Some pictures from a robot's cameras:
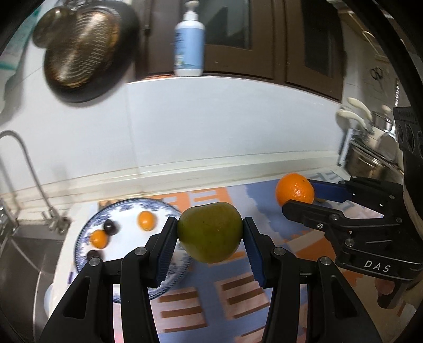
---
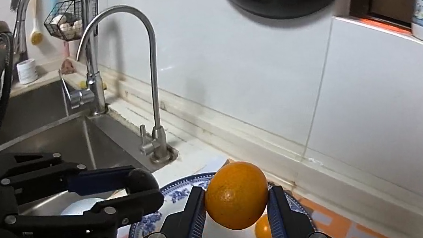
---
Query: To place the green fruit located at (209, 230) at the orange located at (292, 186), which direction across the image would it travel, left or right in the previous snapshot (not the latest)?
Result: right
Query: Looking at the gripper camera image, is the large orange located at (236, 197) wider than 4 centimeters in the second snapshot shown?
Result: no
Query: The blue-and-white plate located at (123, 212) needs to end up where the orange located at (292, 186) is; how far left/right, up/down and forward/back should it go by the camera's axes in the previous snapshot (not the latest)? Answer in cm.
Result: right 24.7, up 6.0, back 15.3
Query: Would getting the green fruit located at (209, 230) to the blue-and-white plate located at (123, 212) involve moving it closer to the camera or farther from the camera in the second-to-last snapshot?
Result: farther
